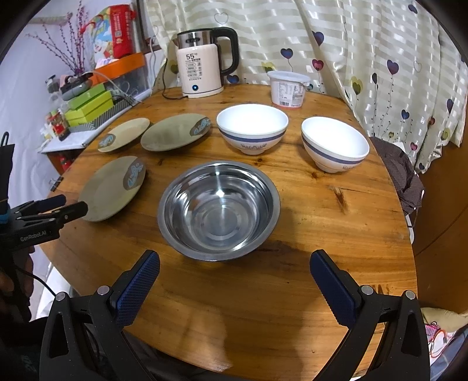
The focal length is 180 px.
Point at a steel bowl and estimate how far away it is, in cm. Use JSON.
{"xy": [218, 209], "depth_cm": 22.1}
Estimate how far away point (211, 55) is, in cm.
41.4
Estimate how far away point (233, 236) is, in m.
0.20
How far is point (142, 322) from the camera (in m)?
0.14
